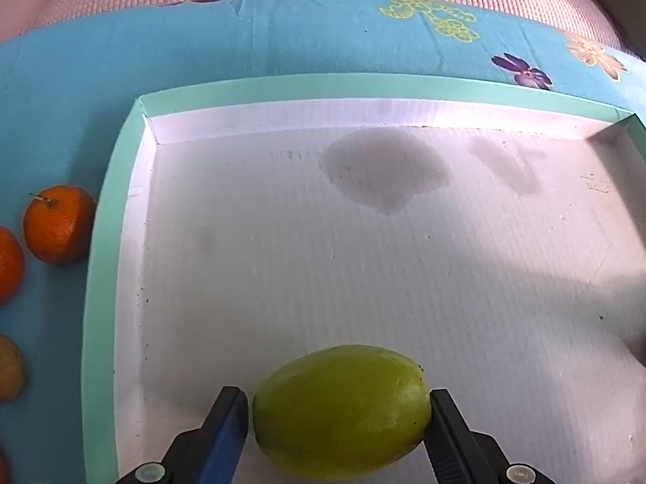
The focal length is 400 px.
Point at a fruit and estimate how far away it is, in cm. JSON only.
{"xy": [342, 429], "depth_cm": 10.1}
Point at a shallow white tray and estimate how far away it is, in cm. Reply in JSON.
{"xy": [454, 246], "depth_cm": 16.7}
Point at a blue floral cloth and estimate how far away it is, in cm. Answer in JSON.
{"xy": [16, 105], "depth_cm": 19.0}
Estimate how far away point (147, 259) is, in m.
0.152
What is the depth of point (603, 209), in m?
0.188
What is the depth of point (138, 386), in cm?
13.2
